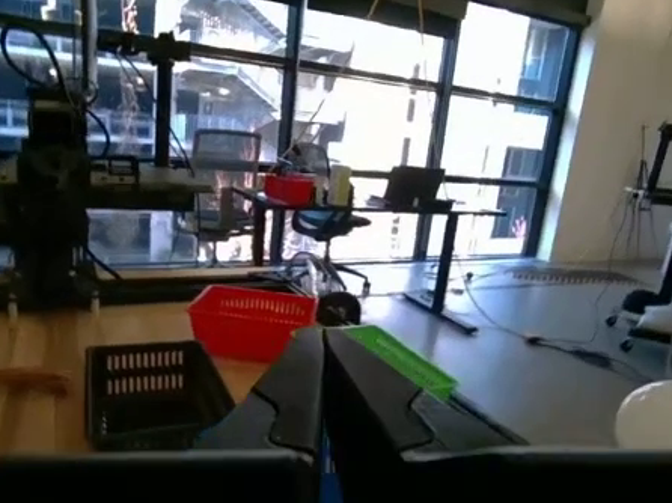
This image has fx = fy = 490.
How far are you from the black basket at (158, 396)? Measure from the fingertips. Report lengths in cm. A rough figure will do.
Approximately 43 cm.

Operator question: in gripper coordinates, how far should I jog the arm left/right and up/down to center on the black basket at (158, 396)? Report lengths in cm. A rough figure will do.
Left: 14 cm and down: 25 cm.

